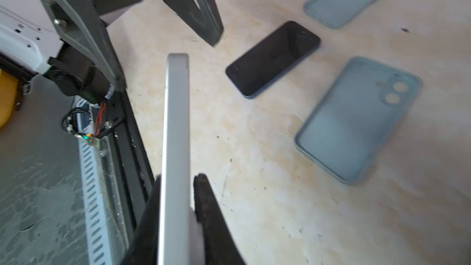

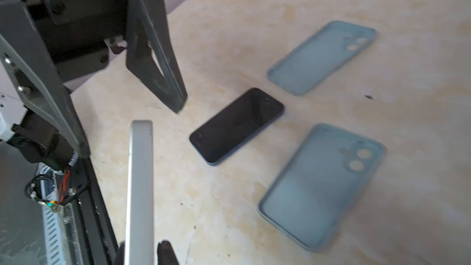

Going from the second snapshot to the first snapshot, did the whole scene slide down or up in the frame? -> up
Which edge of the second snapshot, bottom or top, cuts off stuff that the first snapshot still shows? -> bottom
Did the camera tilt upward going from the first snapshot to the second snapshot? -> yes
